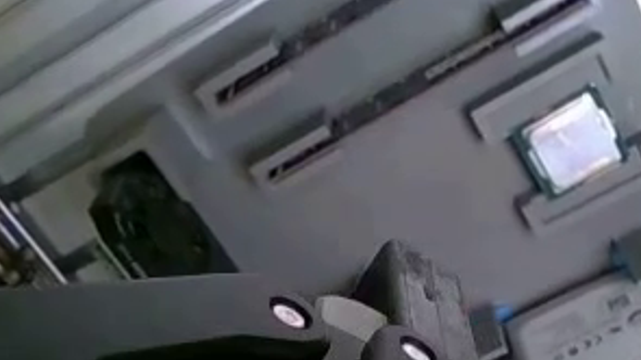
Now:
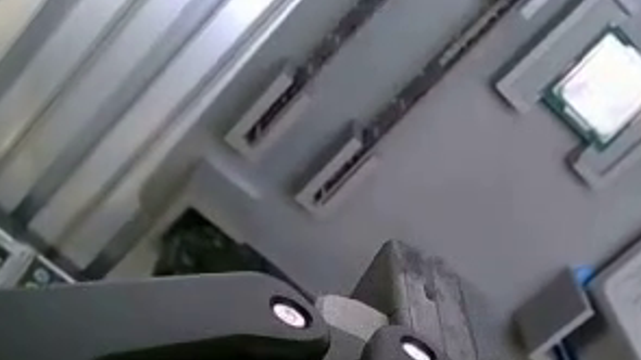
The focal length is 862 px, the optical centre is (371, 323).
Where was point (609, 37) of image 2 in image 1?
[586, 96]
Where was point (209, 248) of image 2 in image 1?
[152, 196]
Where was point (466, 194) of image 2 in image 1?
[413, 208]
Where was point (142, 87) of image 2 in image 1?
[120, 15]
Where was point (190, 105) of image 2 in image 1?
[165, 47]
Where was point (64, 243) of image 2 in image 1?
out of view
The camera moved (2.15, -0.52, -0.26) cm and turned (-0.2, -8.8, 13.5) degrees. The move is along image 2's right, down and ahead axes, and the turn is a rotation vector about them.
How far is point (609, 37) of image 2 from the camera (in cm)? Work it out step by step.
In image 1: (586, 96)
Lens distortion: small
Without the rotation = (586, 96) rotated by (0.2, 8.8, -13.5) degrees = (669, 20)
Shift in x = 669 − 609 = 60 px
Pixels from centre = 669 − 371 = 298 px
Depth = (focal length × move right − pixels from centre × move ahead) / shift = (862 × 2.15 − 298 × (-0.26)) / 60 = (1853.3 − (-77.48)) / 60 = 1930.78 / 60 = 32.2 cm
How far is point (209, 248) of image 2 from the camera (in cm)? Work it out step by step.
In image 1: (152, 196)
Lens distortion: small
Without the rotation = (152, 196) rotated by (0.2, 8.8, -13.5) degrees = (264, 234)
Shift in x = 264 − 209 = 55 px
Pixels from centre = 264 − 371 = -107 px
Depth = (focal length × move right − pixels from centre × move ahead) / shift = (862 × 2.15 − (-107) × (-0.26)) / 55 = (1853.3 − 27.82) / 55 = 1825.48 / 55 = 33.2 cm
